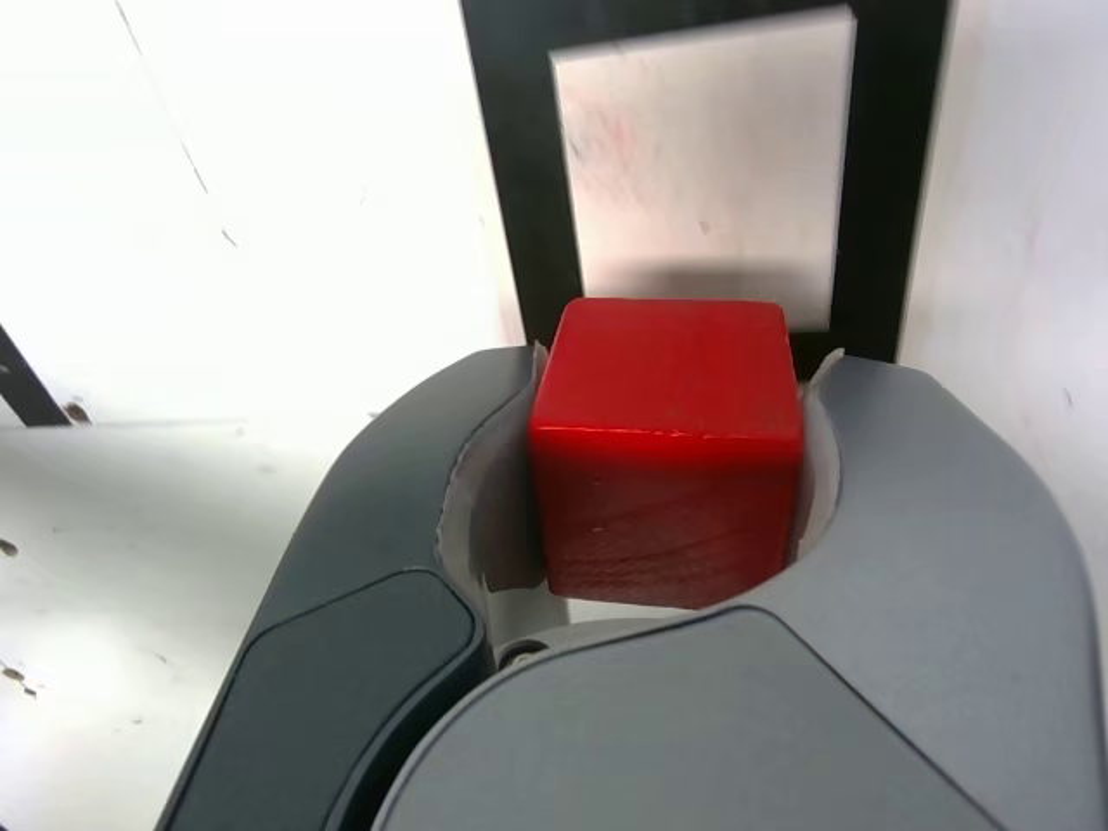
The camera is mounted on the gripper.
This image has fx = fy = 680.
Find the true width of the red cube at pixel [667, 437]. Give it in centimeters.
3.9 centimeters

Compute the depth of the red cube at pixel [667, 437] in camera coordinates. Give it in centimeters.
9.7 centimeters

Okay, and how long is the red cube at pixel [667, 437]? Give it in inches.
2.1 inches

